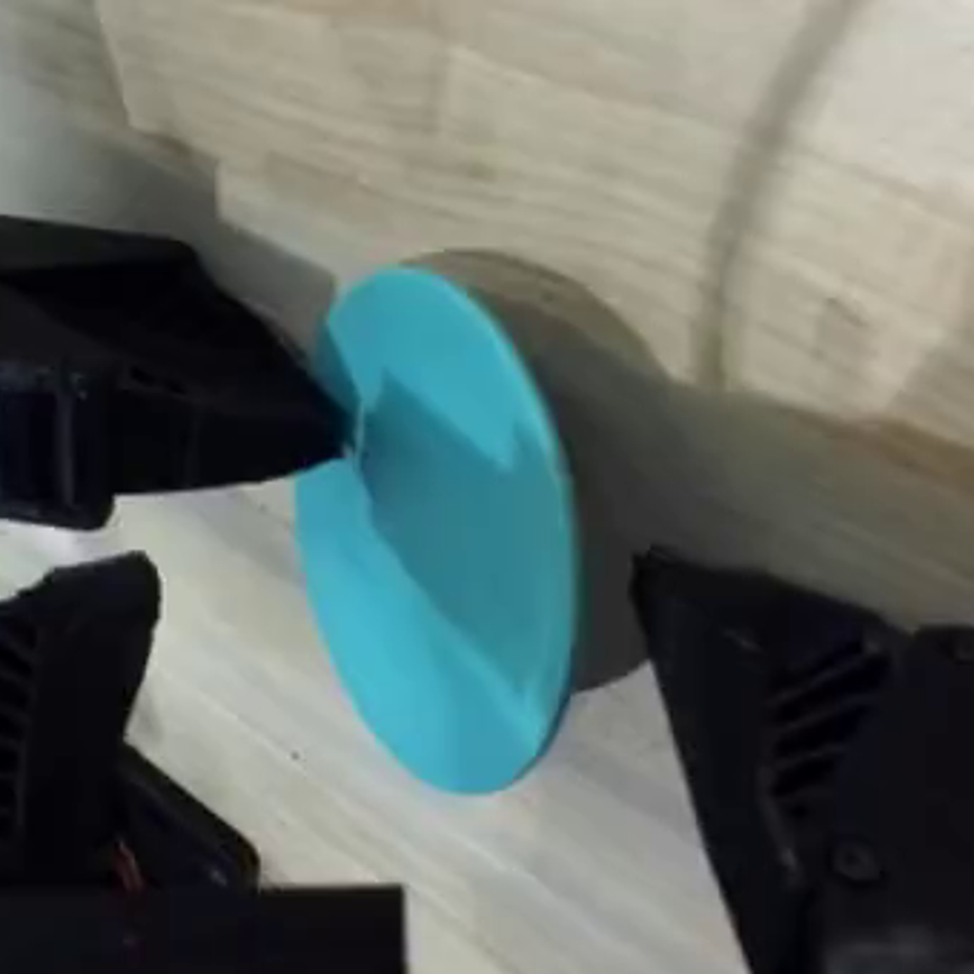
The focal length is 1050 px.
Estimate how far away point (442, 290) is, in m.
0.205
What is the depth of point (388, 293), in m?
0.224
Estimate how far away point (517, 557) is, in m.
0.201
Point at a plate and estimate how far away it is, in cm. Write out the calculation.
Pixel: (456, 574)
Endpoints: (438, 276), (438, 786)
Apparent size = 786 - 276 = 510 px
Real size ≈ 11.1 cm
Distance from the camera = focal length · real size / apparent size = 1050 · 11.1 / 510 = 22.9 cm
